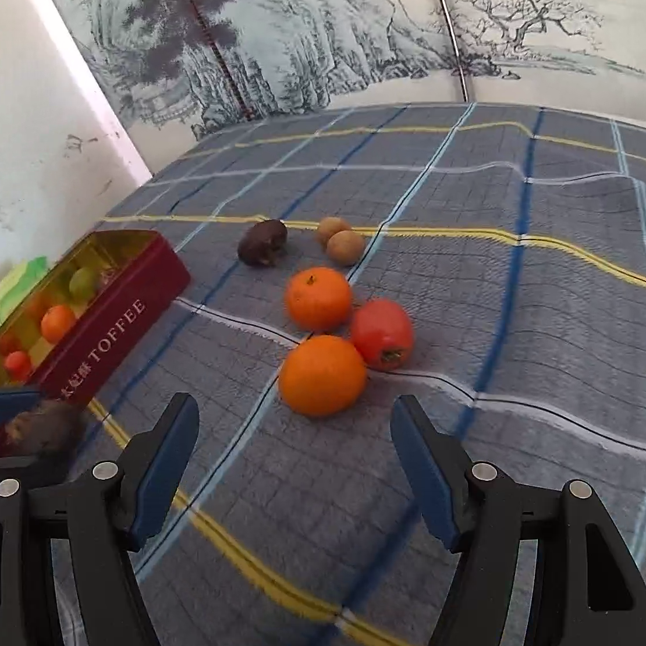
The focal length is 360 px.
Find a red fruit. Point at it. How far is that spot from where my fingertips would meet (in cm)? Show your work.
Where the fingertips would meet: at (295, 403), depth ≈ 12.9 cm
Red fruit: at (382, 333), depth ≈ 16.1 cm
Ahead = object depth − fingertip depth = 16.1 − 12.9 = 3.2 cm
Right of the fingertips ≈ 4.0 cm
Down from the fingertips ≈ -2.3 cm
Distance = √(ahead² + right² + down²) = √(3.2² + 4.0² + (-2.3)²) = 5.6 cm
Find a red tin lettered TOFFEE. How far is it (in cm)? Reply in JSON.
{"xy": [105, 341], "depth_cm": 24.4}
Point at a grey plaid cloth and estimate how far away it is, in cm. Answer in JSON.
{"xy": [552, 376], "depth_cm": 13.2}
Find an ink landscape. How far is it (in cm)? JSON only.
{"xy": [291, 27], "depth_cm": 55.3}
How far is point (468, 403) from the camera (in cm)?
14.3
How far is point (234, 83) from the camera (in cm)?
71.0
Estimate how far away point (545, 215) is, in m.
0.204
